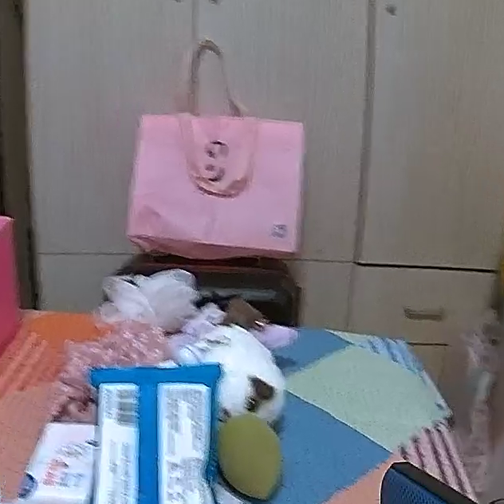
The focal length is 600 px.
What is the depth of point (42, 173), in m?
1.203
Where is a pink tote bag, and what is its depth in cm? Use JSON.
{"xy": [218, 190], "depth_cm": 107.7}
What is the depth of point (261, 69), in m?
1.089
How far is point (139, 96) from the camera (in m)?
1.124
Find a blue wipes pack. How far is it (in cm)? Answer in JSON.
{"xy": [154, 462], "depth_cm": 32.7}
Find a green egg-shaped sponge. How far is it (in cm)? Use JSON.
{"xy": [250, 458], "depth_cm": 34.5}
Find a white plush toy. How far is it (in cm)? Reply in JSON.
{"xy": [250, 374], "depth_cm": 38.1}
